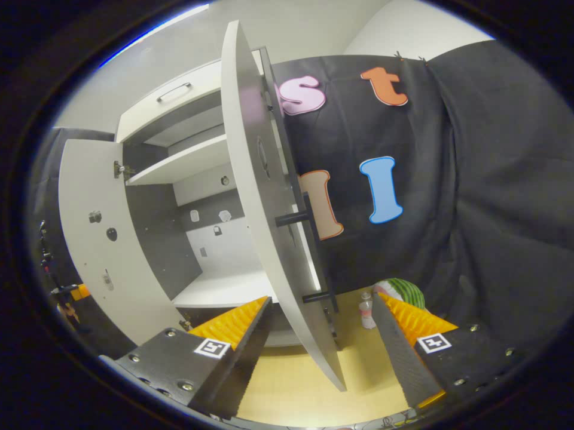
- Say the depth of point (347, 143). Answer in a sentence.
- Point (347, 143) is at a depth of 71.4cm.
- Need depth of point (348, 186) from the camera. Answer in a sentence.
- By my estimate, point (348, 186) is 76.5cm from the camera.
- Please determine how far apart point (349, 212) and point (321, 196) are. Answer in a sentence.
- The segment joining point (349, 212) and point (321, 196) has a length of 14.8cm.
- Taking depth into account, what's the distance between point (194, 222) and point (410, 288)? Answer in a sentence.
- The actual distance between point (194, 222) and point (410, 288) is close to 93.5cm.
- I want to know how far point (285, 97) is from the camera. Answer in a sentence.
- The estimated depth of point (285, 97) from the camera is 68.9cm.
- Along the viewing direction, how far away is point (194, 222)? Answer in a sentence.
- In this image, the depth of point (194, 222) is roughly 74.0cm.
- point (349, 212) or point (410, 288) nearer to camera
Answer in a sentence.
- For point (349, 212) versus point (410, 288), closer to the camera is point (410, 288).
